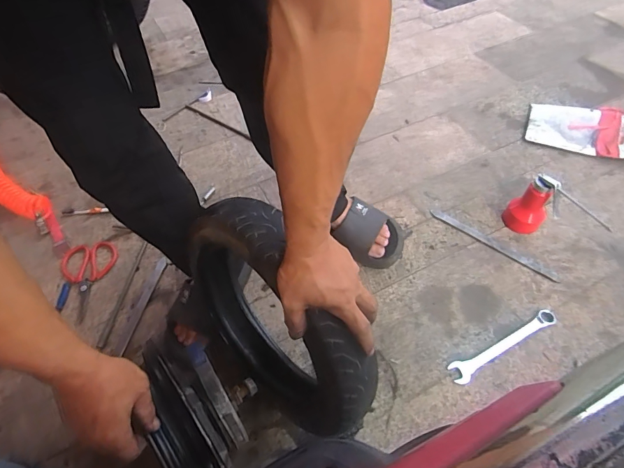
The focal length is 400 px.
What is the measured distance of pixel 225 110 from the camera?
112.9 centimetres

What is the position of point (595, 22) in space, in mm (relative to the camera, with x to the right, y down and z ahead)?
(1039, -776, 1451)

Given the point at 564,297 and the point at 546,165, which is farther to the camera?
the point at 546,165

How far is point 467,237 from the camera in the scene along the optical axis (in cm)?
87.4

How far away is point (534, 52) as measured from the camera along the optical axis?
4.484 ft

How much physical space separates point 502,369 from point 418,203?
399 mm

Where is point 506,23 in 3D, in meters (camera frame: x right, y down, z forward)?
(0.677, -0.732, 1.377)

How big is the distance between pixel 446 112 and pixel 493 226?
1.292ft

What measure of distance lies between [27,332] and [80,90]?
300 millimetres

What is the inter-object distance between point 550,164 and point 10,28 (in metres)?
1.100

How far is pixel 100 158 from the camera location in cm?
50.5

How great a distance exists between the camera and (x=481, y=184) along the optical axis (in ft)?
3.195

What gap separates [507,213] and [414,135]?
325mm

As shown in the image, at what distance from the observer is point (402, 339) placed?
2.434 feet

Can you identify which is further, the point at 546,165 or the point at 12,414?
the point at 546,165

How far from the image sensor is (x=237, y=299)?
2.270 ft

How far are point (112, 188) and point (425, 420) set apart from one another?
602 mm

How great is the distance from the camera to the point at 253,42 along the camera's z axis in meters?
0.450

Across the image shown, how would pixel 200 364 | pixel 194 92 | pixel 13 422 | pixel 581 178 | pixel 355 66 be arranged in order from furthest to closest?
pixel 194 92 > pixel 581 178 > pixel 13 422 > pixel 200 364 > pixel 355 66

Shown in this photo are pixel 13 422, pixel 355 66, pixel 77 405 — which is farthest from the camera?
pixel 13 422

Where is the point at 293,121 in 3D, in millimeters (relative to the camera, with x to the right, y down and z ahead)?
(-14, -82, 287)

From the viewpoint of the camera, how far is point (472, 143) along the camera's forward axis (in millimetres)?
1038

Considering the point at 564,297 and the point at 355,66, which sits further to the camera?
the point at 564,297
